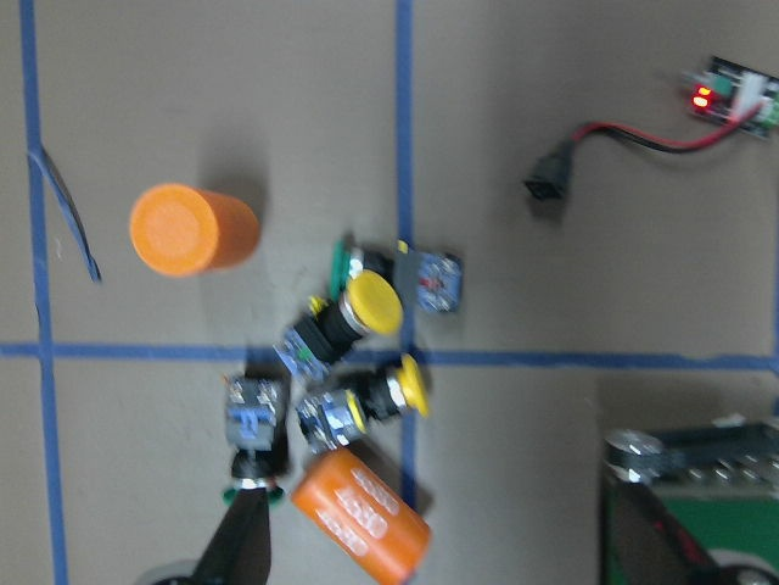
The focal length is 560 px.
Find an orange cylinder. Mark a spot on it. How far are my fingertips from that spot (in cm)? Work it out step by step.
Where the fingertips would meet: pixel (436, 497), depth ≈ 16.0 cm
Orange cylinder: pixel (338, 494), depth ≈ 33.5 cm
Forward = object depth − fingertip depth = 33.5 − 16.0 = 17.5 cm
Right of the fingertips ≈ -4.4 cm
Down from the fingertips ≈ 6.1 cm
Straight-line distance = √(forward² + right² + down²) = √(17.5² + (-4.4)² + 6.1²) = 19.0 cm
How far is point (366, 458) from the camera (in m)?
0.377
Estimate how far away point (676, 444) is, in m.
0.305
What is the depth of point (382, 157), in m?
0.356
